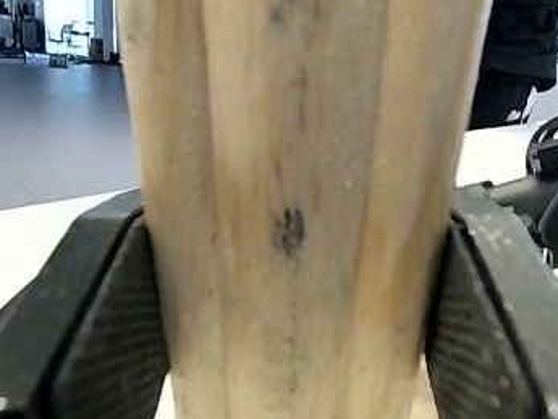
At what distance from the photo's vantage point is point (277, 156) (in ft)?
0.202

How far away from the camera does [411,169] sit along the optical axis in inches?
2.46

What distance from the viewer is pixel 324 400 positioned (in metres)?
0.081

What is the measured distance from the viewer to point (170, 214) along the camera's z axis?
70 mm

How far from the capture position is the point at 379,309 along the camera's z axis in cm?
7.3

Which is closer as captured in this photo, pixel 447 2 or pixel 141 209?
pixel 447 2

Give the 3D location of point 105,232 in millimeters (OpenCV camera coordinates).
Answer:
(-25, 3, 73)

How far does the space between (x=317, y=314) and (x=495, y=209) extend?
0.031 metres

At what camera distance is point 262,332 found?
7.5cm

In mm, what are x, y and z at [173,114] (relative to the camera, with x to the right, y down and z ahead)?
(-13, -12, 63)

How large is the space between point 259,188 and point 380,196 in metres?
0.016

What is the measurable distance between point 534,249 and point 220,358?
49mm

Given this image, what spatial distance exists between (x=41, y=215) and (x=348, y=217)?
16.84 inches

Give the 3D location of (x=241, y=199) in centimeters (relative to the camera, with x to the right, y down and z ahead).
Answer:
(-0.5, -0.1, 6.5)

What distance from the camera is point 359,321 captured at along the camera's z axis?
0.240 feet

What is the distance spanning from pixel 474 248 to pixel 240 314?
0.035 meters

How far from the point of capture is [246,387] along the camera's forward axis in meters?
0.081

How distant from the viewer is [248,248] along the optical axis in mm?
68

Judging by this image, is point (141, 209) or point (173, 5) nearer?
point (173, 5)

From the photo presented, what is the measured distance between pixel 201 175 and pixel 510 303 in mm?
41

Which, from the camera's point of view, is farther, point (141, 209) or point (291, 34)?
point (141, 209)
